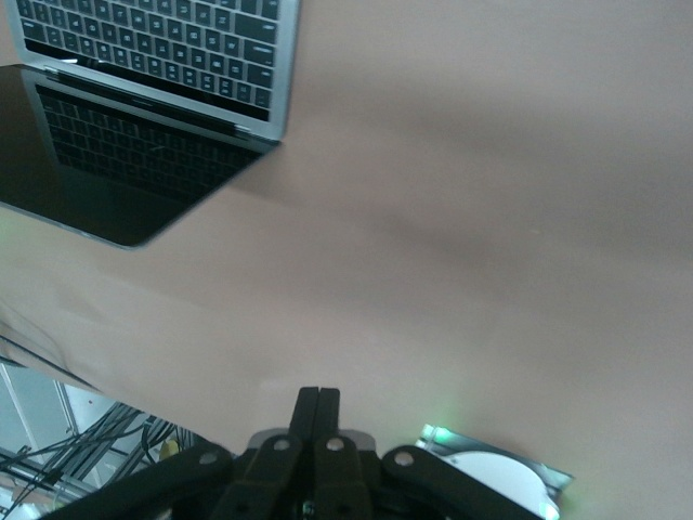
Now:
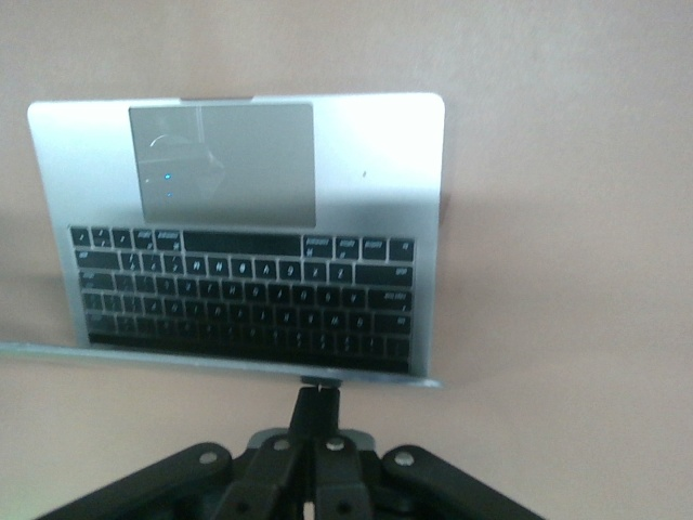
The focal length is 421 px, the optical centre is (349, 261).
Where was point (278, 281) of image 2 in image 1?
[175, 17]
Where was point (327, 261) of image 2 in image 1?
[212, 6]
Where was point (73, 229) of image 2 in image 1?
out of view
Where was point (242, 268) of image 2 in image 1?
[146, 1]
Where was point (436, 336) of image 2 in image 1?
[295, 96]
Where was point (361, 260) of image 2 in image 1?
[238, 10]
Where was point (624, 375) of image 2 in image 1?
[427, 158]
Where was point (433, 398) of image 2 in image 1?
[288, 150]
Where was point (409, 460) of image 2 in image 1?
on the gripper
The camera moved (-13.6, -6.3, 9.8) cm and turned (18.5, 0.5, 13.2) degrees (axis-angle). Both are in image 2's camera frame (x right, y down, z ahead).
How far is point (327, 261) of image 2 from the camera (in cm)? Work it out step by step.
Match in image 1: (212, 6)
Lens distortion: small
Without the rotation = (212, 6) rotated by (-18.5, -0.5, -13.2) degrees = (190, 197)
Parallax in x = 190 - 327 = -137 px
Pixels from centre = 190 - 349 = -159 px
Depth = (focal length × move right - pixels from centre × move ahead) / parallax = (421 × (-13.6) - (-159) × 9.8) / (-137) = (-5725.6 - (-1558.2)) / (-137) = -4167.4 / (-137) = 30.4 cm
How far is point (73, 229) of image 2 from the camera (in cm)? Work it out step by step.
Match in image 1: out of view, so can't triangulate
Estimated depth ≈ 33.3 cm
